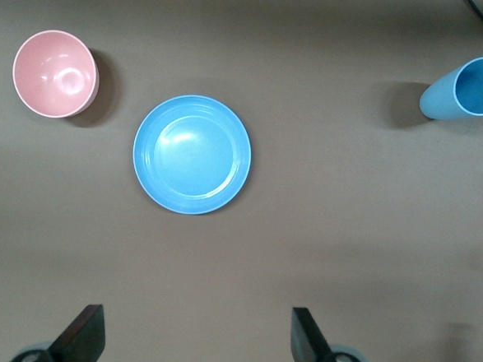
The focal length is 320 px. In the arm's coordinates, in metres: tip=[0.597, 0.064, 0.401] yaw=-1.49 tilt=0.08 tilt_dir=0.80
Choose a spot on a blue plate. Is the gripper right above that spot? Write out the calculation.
Blue plate: pixel (191, 152)
Where the gripper would land: (225, 219)
Gap right in the picture ≈ -0.057 m
Gap up in the picture ≈ 0.117 m
Picture right, in the arm's axes = (cos(yaw), sin(yaw)) = (cos(-1.49), sin(-1.49)) = (0.081, -0.997)
Picture up, in the arm's axes = (-sin(yaw), cos(yaw)) = (0.997, 0.081)
Move = gap right × picture right + gap up × picture up = -0.057 × (0.081, -0.997) + 0.117 × (0.997, 0.081) = (0.112, 0.066) m
Goal = tip + move = (0.597, 0.064) + (0.112, 0.066) = (0.709, 0.130) m
Distance to move = √(0.112² + 0.066²) = 0.130 m
Lined up (within 0.02 m)? 0.130 ≥ 0.02, so no
